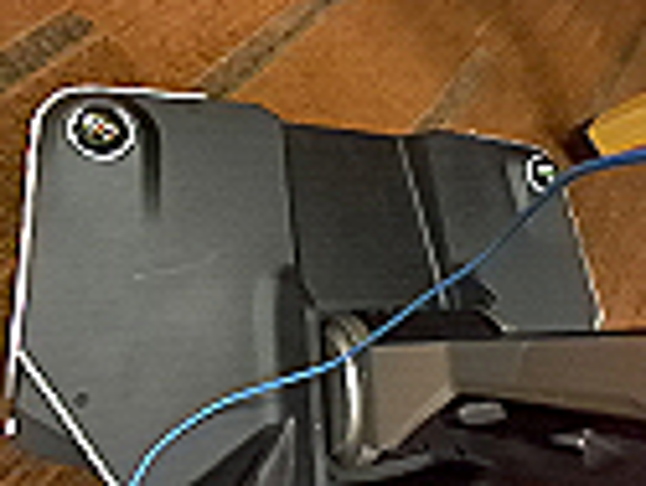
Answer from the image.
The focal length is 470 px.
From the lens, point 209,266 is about 44.1 centimeters away.
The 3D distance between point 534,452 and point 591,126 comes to 107.8 centimeters.
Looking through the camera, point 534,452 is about 23.7 centimeters away.
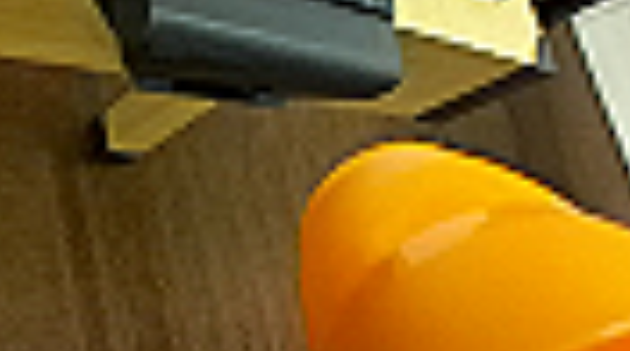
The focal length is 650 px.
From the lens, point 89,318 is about 108.9 centimeters away.
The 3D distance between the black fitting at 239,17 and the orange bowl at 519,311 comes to 30.1 centimeters.
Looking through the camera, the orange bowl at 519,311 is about 11.1 centimeters away.
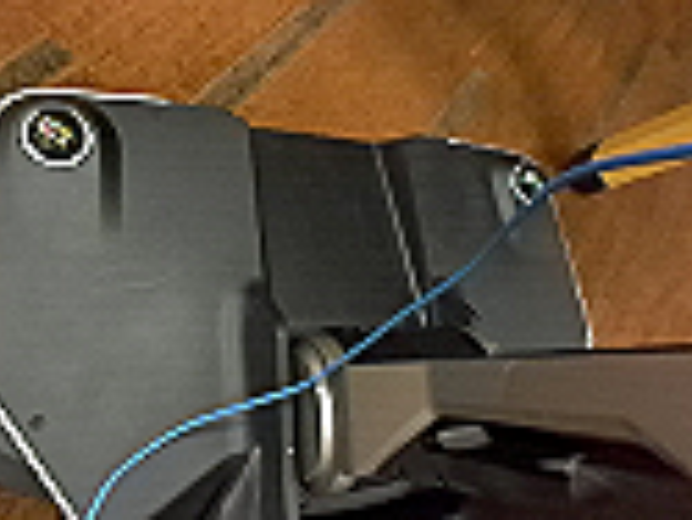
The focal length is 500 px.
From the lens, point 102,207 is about 42.4 centimeters away.
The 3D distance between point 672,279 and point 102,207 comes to 134.2 centimeters.
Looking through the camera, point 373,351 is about 39.6 centimeters away.
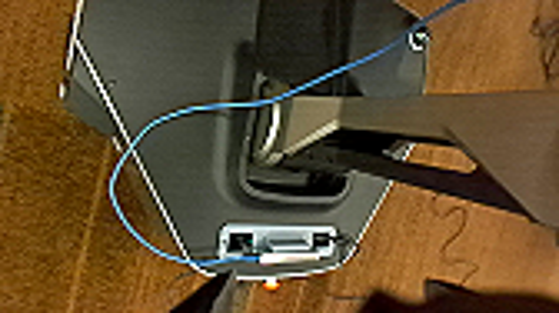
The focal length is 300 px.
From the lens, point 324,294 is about 105.2 centimeters away.
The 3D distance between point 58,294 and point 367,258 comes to 94.3 centimeters.
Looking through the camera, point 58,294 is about 64.5 centimeters away.
